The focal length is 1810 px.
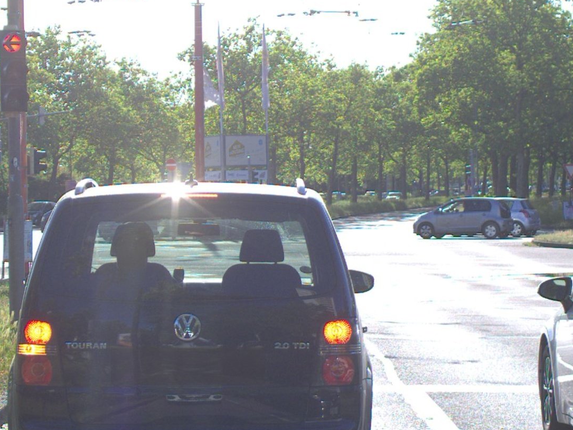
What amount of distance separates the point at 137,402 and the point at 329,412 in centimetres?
86

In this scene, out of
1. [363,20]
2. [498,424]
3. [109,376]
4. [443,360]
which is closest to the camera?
[109,376]

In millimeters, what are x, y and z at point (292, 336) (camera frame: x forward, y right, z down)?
(8002, 26, 534)

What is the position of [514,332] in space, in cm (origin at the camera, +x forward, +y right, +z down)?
(2212, 278, 142)

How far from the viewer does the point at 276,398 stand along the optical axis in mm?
7949

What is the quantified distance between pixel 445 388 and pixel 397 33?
26531 millimetres

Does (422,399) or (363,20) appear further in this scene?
(363,20)

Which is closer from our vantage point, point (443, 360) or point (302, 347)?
point (302, 347)

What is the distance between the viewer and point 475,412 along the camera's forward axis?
1342cm

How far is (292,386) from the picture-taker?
8006mm

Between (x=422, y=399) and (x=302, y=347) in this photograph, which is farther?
(x=422, y=399)

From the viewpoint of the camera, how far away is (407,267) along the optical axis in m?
42.3

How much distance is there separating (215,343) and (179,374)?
0.70 ft

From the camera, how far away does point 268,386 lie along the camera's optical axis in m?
7.92

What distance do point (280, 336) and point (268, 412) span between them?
336 millimetres

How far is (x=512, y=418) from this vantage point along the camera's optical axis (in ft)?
42.9

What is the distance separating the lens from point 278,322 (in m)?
8.04

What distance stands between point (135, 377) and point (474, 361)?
410 inches

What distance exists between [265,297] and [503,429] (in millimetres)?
4721

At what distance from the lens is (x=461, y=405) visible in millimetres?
13819

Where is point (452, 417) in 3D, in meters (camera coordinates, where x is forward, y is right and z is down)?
(13.00, 1.19, 1.44)

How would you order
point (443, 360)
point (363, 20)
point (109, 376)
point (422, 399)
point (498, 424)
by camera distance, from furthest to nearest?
1. point (363, 20)
2. point (443, 360)
3. point (422, 399)
4. point (498, 424)
5. point (109, 376)

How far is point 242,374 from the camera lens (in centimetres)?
801
